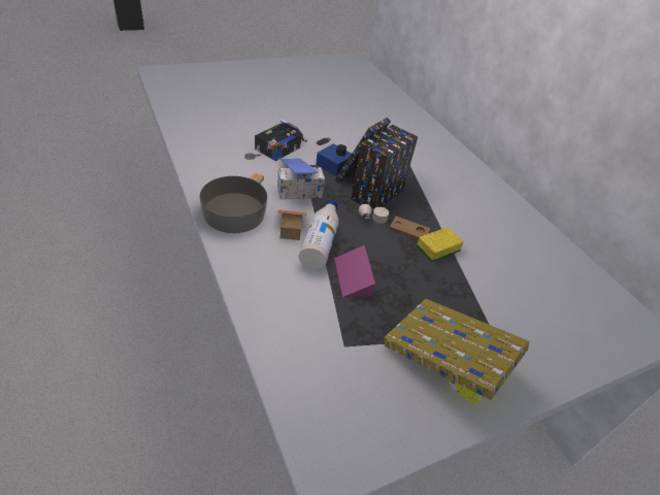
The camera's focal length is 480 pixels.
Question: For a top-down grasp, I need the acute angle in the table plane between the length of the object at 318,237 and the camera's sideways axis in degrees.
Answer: 78

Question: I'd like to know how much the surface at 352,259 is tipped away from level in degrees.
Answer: 32

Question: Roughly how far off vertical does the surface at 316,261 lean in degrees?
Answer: 0

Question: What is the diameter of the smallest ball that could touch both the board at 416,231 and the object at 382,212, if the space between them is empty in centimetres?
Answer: 1.5

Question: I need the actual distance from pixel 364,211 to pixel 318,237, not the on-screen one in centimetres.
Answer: 18.2

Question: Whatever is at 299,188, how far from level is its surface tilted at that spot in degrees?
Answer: 90

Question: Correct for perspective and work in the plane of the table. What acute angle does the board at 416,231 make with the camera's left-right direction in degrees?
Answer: 23

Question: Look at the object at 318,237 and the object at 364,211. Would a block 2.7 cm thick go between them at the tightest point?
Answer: yes

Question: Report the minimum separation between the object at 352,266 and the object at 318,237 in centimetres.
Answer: 2.0

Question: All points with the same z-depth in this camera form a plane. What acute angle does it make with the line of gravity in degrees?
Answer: 43

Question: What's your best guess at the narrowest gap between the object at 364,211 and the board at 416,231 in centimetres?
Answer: 4.7

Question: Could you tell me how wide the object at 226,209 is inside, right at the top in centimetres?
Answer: 14.5

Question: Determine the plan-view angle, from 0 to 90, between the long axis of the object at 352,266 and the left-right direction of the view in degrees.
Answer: 82

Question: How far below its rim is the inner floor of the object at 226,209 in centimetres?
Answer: 4.6

